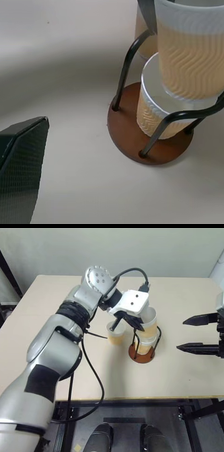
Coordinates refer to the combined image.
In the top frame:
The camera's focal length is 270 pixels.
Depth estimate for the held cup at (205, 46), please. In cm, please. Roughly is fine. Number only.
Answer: 17
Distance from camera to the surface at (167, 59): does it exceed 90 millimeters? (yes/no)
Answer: yes
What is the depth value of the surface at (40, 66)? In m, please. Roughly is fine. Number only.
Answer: 0.34
